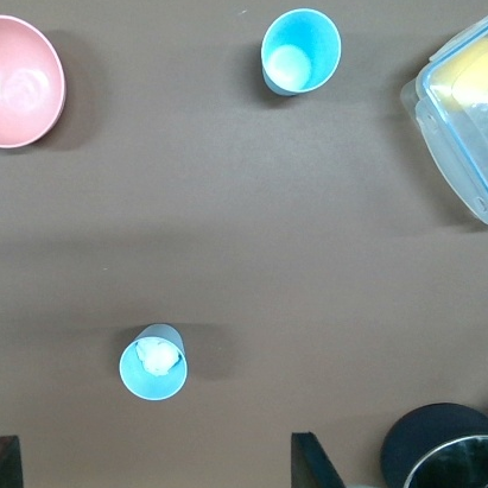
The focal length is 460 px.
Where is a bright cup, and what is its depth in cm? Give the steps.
Position in the image: (302, 39)
Endpoints: (261, 52), (340, 52)
Size in pixels = 340 - 261 = 79 px
Real size ≈ 8.1 cm
Depth = focal length · real size / size in pixels = 460 · 8.1 / 79 = 47.2 cm
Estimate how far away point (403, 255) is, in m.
0.554
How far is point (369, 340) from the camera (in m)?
0.578
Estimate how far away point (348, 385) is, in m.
0.592
